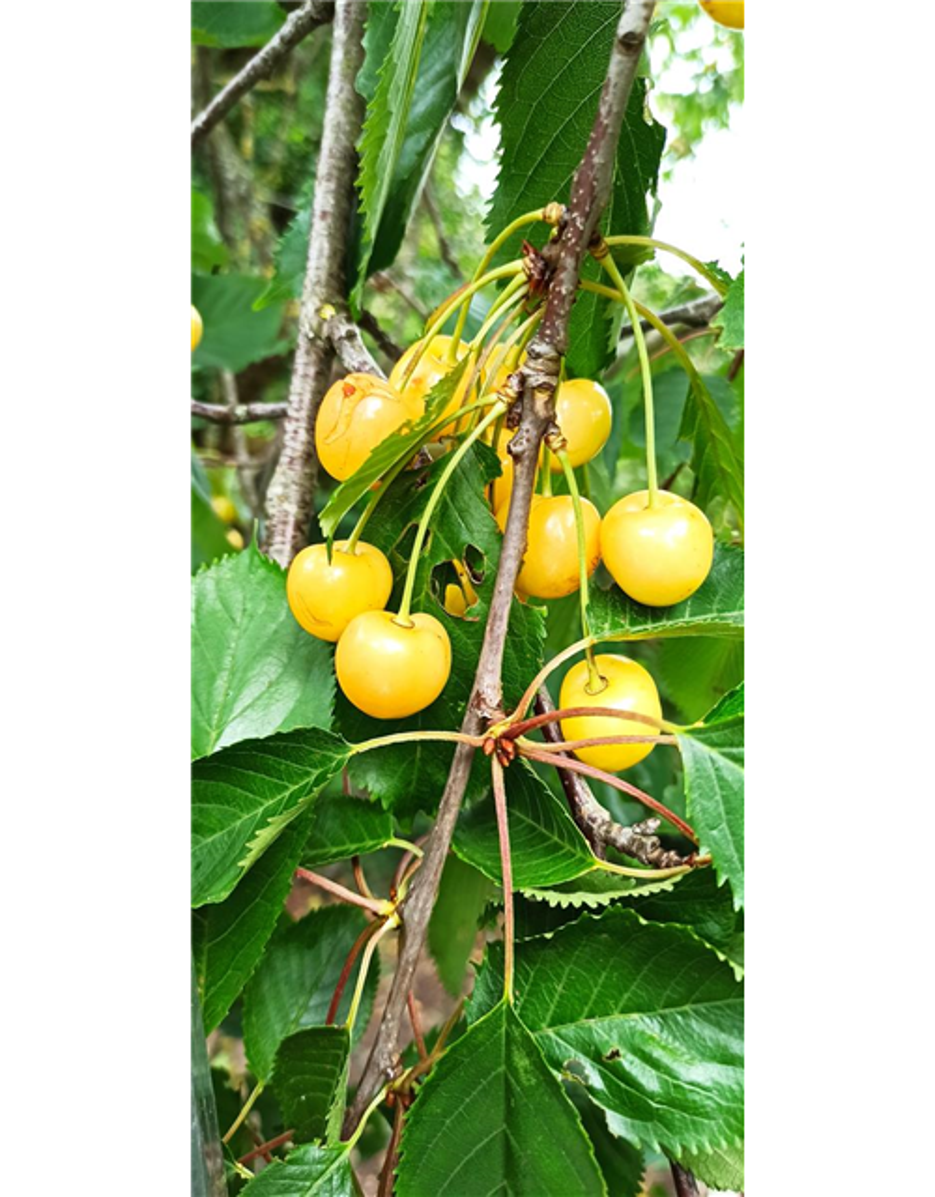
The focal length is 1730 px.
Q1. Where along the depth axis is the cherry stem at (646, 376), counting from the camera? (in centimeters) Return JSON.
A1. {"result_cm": 31.6}

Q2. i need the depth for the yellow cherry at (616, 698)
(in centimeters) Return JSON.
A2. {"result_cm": 30.2}

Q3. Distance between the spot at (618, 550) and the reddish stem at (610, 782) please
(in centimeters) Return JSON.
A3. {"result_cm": 4.1}

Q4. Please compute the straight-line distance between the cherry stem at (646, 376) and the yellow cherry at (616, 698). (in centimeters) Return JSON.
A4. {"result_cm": 6.0}

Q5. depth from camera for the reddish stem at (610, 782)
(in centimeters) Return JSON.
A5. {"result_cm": 29.5}

